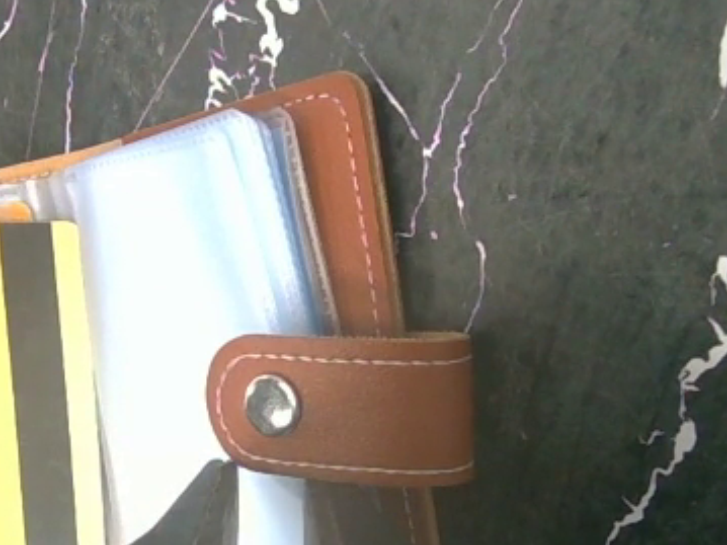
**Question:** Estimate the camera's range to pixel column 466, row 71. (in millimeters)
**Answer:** Approximately 133 millimeters.

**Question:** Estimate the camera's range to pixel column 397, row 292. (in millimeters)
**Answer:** Approximately 140 millimeters.

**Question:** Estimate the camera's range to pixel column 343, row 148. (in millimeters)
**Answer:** Approximately 137 millimeters.

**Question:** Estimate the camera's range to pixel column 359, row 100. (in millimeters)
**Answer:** Approximately 136 millimeters.

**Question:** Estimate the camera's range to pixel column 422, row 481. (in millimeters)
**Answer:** Approximately 127 millimeters.

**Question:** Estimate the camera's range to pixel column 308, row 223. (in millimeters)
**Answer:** Approximately 140 millimeters.

